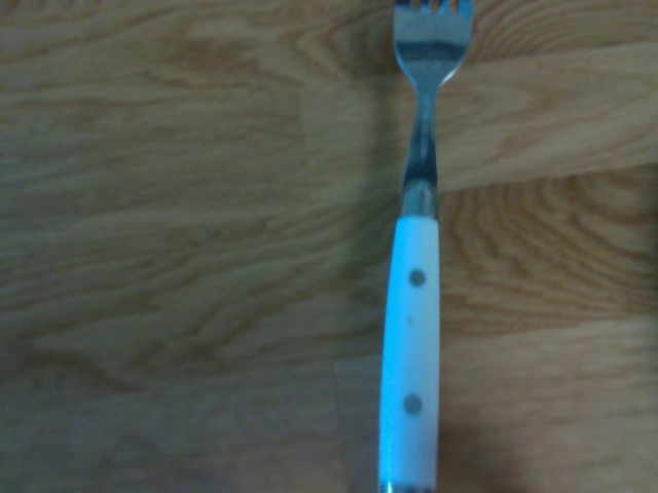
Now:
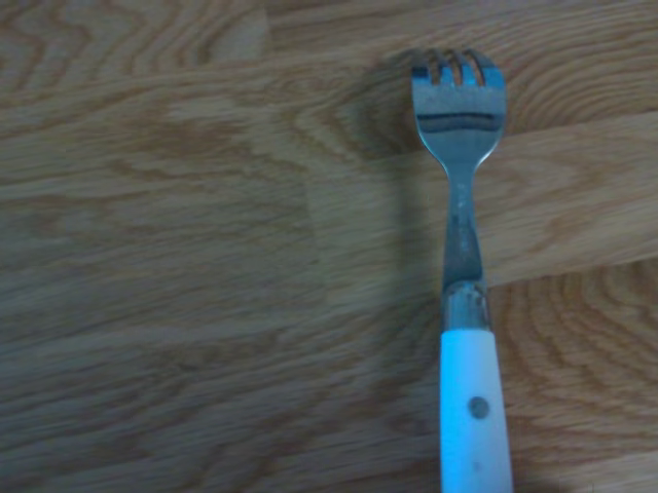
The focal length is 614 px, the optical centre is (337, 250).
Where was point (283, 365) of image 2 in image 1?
[270, 245]
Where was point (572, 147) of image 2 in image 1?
[535, 75]
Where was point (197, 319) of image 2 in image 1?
[204, 206]
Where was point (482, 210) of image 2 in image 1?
[449, 127]
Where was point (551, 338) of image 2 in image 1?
[491, 235]
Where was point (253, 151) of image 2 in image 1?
[257, 68]
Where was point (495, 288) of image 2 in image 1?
[450, 192]
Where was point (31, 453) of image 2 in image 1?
[72, 298]
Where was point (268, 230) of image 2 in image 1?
[266, 136]
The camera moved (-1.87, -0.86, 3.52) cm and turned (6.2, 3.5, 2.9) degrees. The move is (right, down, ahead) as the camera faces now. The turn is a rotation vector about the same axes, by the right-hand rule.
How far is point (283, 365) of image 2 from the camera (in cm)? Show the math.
In image 1: (270, 245)
Lens distortion: small
With the camera's turn undone = (270, 245) rotated by (-6.2, -3.5, -2.9) degrees = (233, 316)
Parallax in x = 233 - 283 = -50 px
Pixels from centre = 233 - 337 = -104 px
Depth = (focal length * move right - pixels from centre * move ahead) / parallax = (614 * (-1.87) - (-104) * 3.52) / (-50) = (-1148.18 - (-366.08)) / (-50) = -782.1 / (-50) = 15.6 cm
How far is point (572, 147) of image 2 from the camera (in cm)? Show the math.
In image 1: (535, 75)
Lens distortion: small
With the camera's turn undone = (535, 75) rotated by (-6.2, -3.5, -2.9) degrees = (483, 139)
Parallax in x = 483 - 572 = -89 px
Pixels from centre = 483 - 337 = 146 px
Depth = (focal length * move right - pixels from centre * move ahead) / parallax = (614 * (-1.87) - 146 * 3.52) / (-89) = (-1148.18 - 513.92) / (-89) = -1662.1 / (-89) = 18.7 cm
